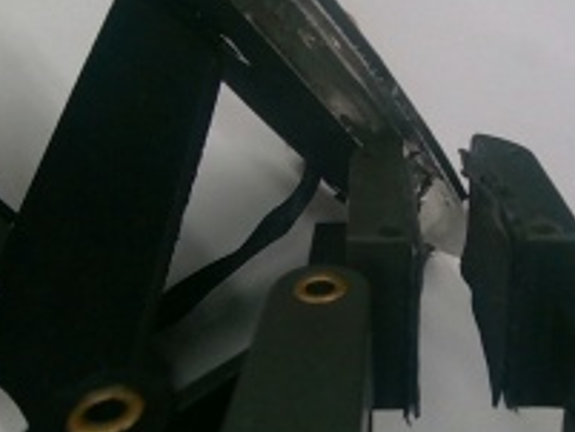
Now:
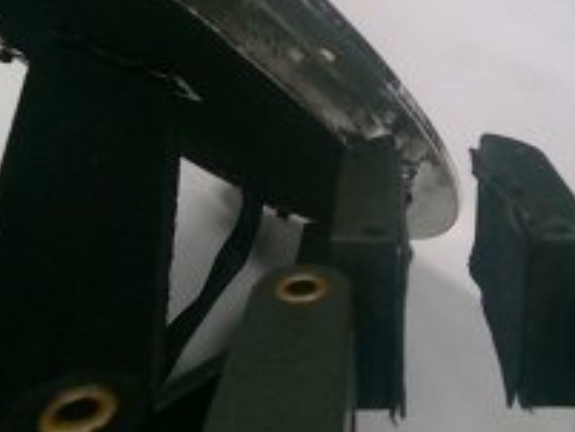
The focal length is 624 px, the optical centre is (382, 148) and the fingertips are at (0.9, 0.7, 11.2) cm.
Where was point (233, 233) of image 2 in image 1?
[289, 198]
